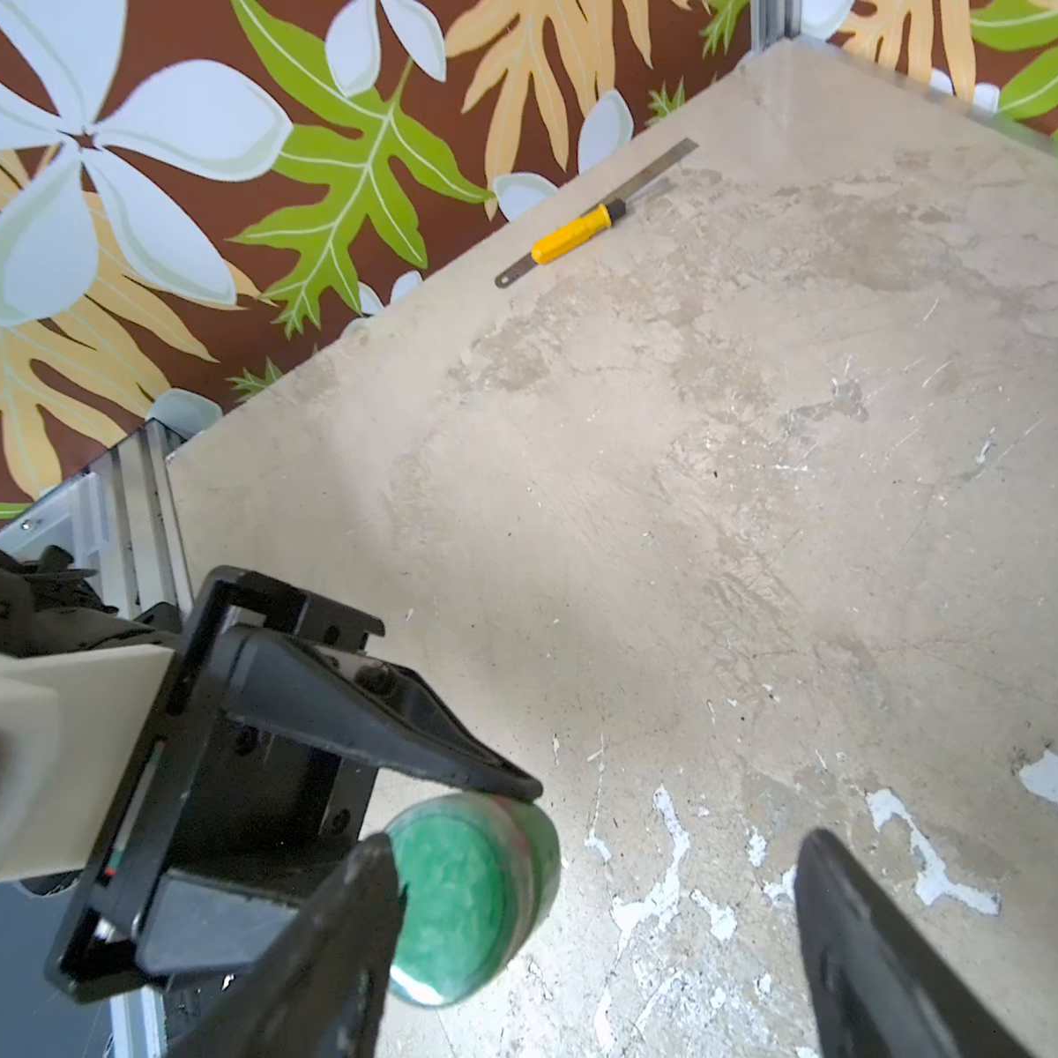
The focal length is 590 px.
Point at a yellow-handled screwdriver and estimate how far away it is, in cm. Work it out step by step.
Position in the image: (563, 240)
Opposite edges: (498, 287), (685, 155)
Size in pixels = sqrt((685 - 498)^2 + (287 - 155)^2) = 229 px
Actual size ≈ 20.7 cm
Distance from the camera = focal length * actual size / size in pixels = 590 * 20.7 / 229 = 53.3 cm
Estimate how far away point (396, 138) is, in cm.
51.5
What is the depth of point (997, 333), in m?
0.38
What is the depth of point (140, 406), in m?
0.54
